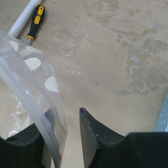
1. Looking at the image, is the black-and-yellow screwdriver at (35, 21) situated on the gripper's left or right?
left
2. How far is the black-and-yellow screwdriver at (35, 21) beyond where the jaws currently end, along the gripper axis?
0.326 meters
